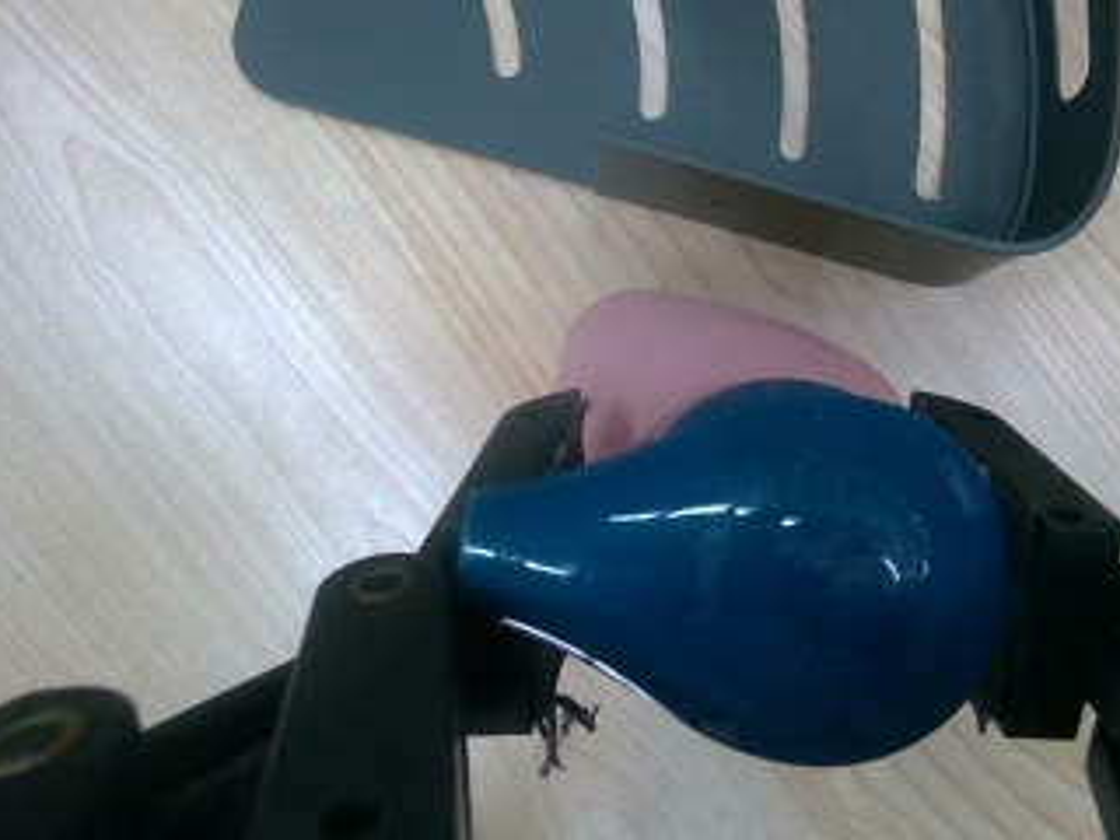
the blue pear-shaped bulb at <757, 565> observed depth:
7.4 cm
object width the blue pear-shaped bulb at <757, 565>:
4.4 cm
